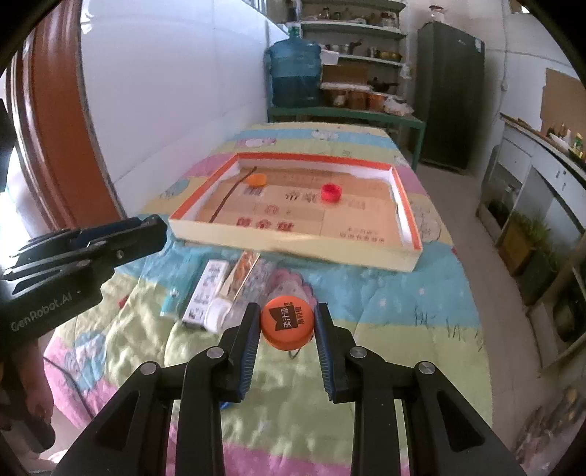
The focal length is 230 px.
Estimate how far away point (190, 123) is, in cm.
43.8
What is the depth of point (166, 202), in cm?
34.9
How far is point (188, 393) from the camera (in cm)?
5.2
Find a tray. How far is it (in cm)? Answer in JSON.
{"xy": [289, 245], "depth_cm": 23.6}
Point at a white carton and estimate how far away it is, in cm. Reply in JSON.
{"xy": [205, 293], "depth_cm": 20.3}
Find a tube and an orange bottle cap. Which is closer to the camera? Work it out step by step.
Tube: pixel (234, 289), depth ≈ 19.8 cm
Orange bottle cap: pixel (286, 324), depth ≈ 11.5 cm
Comparison: 11.5 < 19.8
Closer: orange bottle cap
